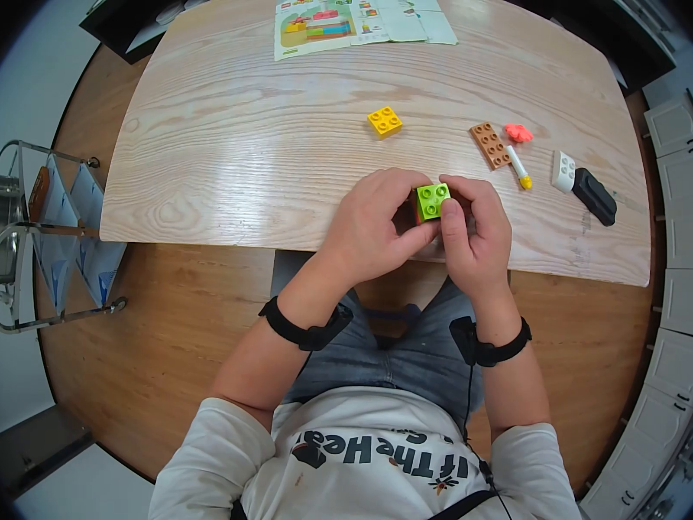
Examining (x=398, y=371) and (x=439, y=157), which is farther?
(x=398, y=371)

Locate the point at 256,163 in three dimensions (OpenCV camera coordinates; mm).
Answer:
(-117, -128, 320)

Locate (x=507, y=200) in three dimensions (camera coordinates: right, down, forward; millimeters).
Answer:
(209, -80, 297)

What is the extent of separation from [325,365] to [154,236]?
354mm

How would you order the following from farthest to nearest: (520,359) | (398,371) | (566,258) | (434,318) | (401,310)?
(401,310), (434,318), (398,371), (566,258), (520,359)

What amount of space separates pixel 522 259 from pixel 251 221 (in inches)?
13.91

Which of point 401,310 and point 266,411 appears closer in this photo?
point 266,411

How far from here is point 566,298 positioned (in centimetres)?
96.7

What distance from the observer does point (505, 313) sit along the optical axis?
0.26 meters

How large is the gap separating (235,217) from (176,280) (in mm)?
1022

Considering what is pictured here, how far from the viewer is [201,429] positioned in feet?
0.70

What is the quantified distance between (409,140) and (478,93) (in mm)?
144

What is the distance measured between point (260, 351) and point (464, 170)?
0.33 meters

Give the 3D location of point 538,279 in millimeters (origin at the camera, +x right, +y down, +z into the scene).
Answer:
(873, 77, 986)

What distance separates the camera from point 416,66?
0.30 metres

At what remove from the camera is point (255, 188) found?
32.1 centimetres

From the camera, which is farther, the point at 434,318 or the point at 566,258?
the point at 434,318

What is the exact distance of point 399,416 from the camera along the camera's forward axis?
0.31 metres

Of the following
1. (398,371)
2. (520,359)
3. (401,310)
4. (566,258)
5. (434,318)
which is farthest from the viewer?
(401,310)

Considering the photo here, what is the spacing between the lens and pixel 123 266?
1.10 meters

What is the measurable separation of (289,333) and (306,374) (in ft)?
0.65

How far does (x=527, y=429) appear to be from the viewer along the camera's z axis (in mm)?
234

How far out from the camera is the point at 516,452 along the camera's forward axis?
0.21 metres
